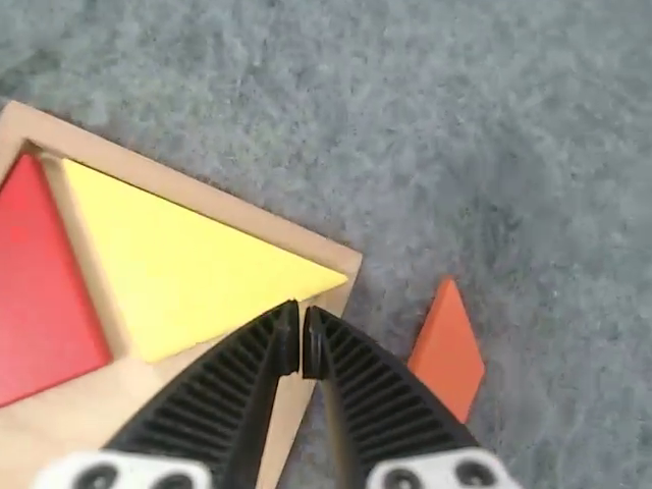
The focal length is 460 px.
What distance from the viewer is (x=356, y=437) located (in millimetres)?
84

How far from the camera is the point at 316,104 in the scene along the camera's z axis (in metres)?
0.169

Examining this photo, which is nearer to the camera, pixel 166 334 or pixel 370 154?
pixel 166 334

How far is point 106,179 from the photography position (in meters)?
0.142

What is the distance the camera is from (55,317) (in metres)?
0.135

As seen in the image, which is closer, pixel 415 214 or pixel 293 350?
pixel 293 350

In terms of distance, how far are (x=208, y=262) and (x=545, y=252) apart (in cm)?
12.9

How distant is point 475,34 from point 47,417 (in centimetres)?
20.1

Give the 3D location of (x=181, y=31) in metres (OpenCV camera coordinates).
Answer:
(-0.048, -0.072, 0.161)

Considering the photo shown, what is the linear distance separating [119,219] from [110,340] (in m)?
0.037

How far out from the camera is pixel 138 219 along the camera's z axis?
0.142 metres

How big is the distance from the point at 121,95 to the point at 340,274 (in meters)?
0.094

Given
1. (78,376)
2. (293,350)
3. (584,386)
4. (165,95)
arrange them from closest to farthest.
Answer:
(293,350), (78,376), (165,95), (584,386)

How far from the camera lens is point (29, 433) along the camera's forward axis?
0.135 metres

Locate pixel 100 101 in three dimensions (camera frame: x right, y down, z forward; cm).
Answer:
(-7.3, -4.5, 15.3)

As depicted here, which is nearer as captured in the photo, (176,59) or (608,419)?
(176,59)

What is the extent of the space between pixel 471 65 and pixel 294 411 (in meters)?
0.145

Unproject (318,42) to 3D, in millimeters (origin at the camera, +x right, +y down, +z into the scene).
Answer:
(-1, -73, 171)

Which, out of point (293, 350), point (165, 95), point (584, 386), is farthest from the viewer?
point (584, 386)

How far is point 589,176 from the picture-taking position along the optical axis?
19.0 centimetres

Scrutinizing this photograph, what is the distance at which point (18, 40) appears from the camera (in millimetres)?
150

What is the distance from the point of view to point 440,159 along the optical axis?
0.177 meters

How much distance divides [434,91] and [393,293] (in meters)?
0.080
